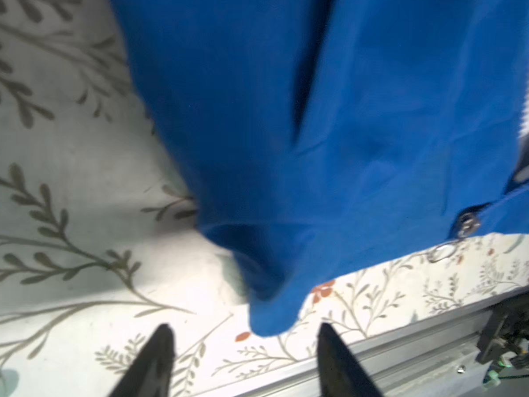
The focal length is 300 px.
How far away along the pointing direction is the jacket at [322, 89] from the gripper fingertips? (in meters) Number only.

0.008

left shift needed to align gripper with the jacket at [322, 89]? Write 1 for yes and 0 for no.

0

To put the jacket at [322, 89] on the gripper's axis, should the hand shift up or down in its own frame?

up

